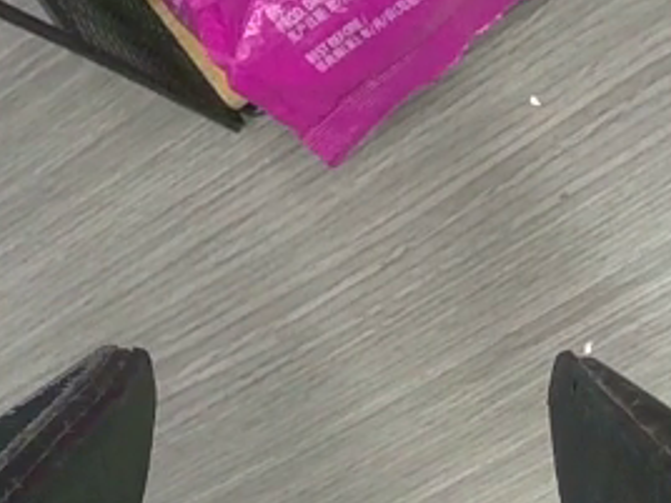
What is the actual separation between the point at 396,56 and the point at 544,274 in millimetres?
78

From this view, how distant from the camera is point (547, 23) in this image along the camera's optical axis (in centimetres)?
28.6

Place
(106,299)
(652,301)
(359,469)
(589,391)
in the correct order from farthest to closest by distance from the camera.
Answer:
(106,299), (359,469), (652,301), (589,391)

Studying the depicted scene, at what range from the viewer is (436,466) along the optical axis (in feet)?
0.943

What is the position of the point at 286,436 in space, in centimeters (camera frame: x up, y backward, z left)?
(-5.7, -30.2, 1.5)

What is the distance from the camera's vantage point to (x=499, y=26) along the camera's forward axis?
0.290m

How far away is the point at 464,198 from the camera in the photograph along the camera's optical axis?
0.290 m

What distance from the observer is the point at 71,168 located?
0.332 meters

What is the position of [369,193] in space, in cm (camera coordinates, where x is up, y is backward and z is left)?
(1.7, -29.9, -1.0)

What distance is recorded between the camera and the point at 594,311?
276mm

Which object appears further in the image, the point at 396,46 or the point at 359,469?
the point at 359,469

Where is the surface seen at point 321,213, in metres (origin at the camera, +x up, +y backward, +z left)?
(0.012, -0.304, 0.004)

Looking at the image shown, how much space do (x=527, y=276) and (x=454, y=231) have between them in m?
0.025

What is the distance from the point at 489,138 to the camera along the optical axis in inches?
11.38

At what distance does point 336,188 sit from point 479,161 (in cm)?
4.5

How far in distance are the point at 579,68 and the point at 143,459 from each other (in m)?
0.188

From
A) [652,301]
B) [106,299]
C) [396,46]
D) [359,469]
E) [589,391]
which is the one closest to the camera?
[589,391]

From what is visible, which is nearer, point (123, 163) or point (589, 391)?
point (589, 391)

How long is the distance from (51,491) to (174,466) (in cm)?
21.7

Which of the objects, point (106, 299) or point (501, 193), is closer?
point (501, 193)

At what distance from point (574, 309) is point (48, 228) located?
0.175 meters

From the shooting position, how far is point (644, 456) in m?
0.099

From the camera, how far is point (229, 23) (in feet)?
0.772
